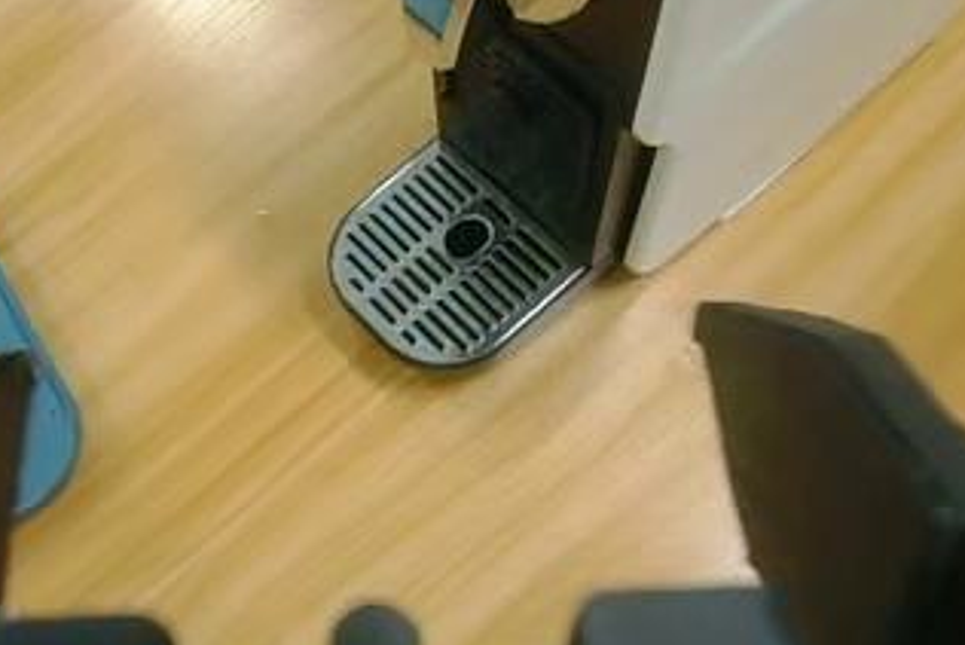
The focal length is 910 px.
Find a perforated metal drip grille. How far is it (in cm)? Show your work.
Location: (441, 261)
Endpoints: (372, 192), (515, 335)
Apparent size = √((515 - 372)² + (335 - 192)²) = 202 px
True size ≈ 8.2 cm
Distance from the camera = focal length · true size / apparent size = 910 · 8.2 / 202 = 36.9 cm
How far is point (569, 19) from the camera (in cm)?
24.1
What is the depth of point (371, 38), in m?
0.41
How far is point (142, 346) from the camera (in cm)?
38.0
